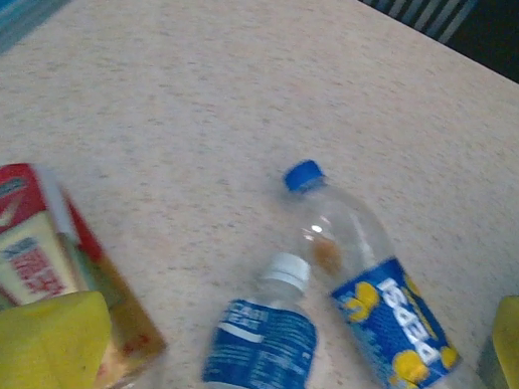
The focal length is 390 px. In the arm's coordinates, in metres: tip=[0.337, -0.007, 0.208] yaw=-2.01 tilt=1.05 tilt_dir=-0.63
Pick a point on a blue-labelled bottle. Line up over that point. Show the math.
Blue-labelled bottle: pixel (264, 350)
Where the gripper would land: (217, 365)
Gap right in the image ≈ 0.023 m
Gap up in the image ≈ 0.007 m
Image right, in the arm's axes = (cos(yaw), sin(yaw)) = (cos(-2.01), sin(-2.01)) = (-0.425, -0.905)
Image up, in the arm's axes = (-sin(yaw), cos(yaw)) = (0.905, -0.425)
Move = gap right * image right + gap up * image up = 0.023 * (-0.425, -0.905) + 0.007 * (0.905, -0.425) = (-0.003, -0.024) m
Goal = tip + move = (0.337, -0.007) + (-0.003, -0.024) = (0.334, -0.031) m
Distance to move = sqrt((-0.003)^2 + (-0.024)^2) = 0.024 m
Lined up to begin with (within 0.02 m)? 0.024 >= 0.02, so no
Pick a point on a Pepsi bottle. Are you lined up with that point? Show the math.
Pepsi bottle: pixel (387, 304)
Where the gripper would land: (217, 365)
Gap right in the image ≈ 0.104 m
Gap up in the image ≈ 0.039 m
Image right, in the arm's axes = (cos(yaw), sin(yaw)) = (cos(-2.01), sin(-2.01)) = (-0.425, -0.905)
Image up, in the arm's axes = (-sin(yaw), cos(yaw)) = (0.905, -0.425)
Move = gap right * image right + gap up * image up = 0.104 * (-0.425, -0.905) + 0.039 * (0.905, -0.425) = (-0.009, -0.111) m
Goal = tip + move = (0.337, -0.007) + (-0.009, -0.111) = (0.328, -0.118) m
Distance to move = sqrt((-0.009)^2 + (-0.111)^2) = 0.111 m
Lined up (within 0.02 m)? 0.111 >= 0.02, so no
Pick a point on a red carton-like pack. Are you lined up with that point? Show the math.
Red carton-like pack: pixel (31, 243)
Where the gripper would land: (217, 365)
Gap right in the image ≈ -0.106 m
Gap up in the image ≈ 0.053 m
Image right, in the arm's axes = (cos(yaw), sin(yaw)) = (cos(-2.01), sin(-2.01)) = (-0.425, -0.905)
Image up, in the arm's axes = (-sin(yaw), cos(yaw)) = (0.905, -0.425)
Move = gap right * image right + gap up * image up = -0.106 * (-0.425, -0.905) + 0.053 * (0.905, -0.425) = (0.093, 0.073) m
Goal = tip + move = (0.337, -0.007) + (0.093, 0.073) = (0.430, 0.066) m
Distance to move = sqrt(0.093^2 + 0.073^2) = 0.118 m
Lined up (within 0.02 m)? 0.118 >= 0.02, so no
